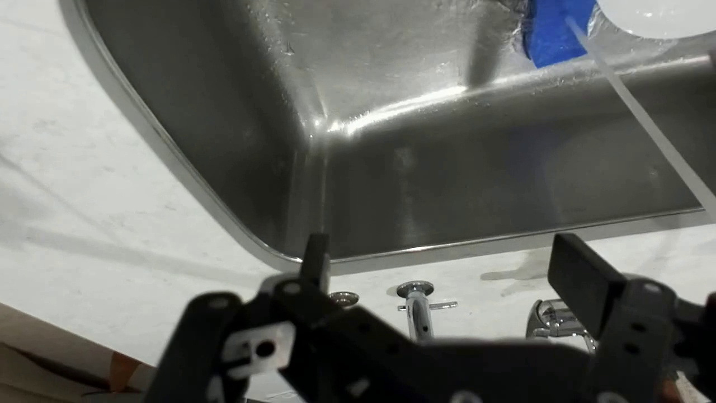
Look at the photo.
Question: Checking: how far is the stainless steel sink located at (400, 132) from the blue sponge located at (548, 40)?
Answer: about 21.9 cm

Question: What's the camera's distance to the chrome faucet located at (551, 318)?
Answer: about 48.1 cm

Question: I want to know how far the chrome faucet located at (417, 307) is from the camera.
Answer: about 52.6 cm

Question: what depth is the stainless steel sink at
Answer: about 60.2 cm

